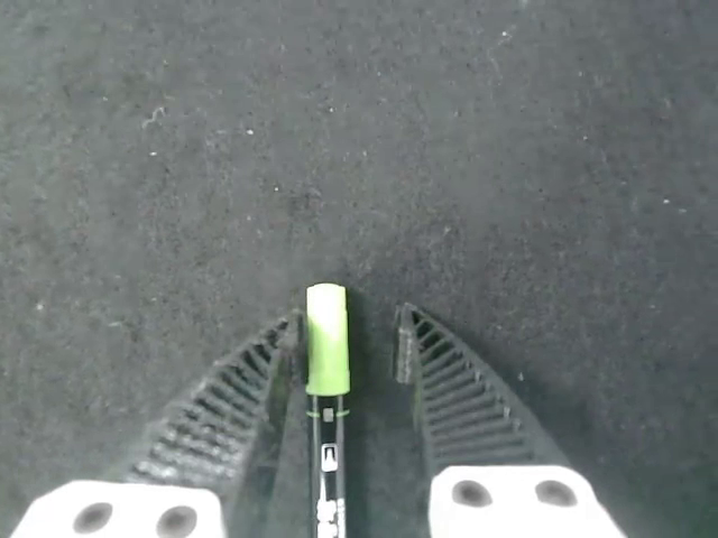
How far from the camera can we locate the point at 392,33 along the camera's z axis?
0.421ft

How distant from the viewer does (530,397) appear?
0.400 ft

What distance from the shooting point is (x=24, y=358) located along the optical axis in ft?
0.45

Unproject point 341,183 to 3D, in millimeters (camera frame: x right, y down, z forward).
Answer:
(-3, -20, 129)

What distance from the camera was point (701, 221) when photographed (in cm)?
11.9

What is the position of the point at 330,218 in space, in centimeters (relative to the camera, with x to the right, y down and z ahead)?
(-0.6, -1.1, 12.9)

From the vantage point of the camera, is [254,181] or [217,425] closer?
[217,425]

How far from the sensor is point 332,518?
0.12 meters

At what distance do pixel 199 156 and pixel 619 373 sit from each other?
0.384 ft

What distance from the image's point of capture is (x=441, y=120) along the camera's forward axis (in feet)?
0.41

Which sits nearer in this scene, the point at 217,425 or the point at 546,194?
the point at 217,425

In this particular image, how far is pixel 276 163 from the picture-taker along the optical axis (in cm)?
13.0

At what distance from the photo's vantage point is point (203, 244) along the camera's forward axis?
5.19 inches

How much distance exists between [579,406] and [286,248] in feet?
0.26

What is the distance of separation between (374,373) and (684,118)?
0.10 metres

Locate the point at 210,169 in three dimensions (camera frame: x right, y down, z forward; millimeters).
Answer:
(-37, -24, 132)

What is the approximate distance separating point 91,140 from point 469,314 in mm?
109

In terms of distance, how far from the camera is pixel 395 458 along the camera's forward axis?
125 millimetres

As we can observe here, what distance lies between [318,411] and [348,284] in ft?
0.10

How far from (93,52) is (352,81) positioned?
0.07m

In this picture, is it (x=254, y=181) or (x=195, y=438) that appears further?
(x=254, y=181)
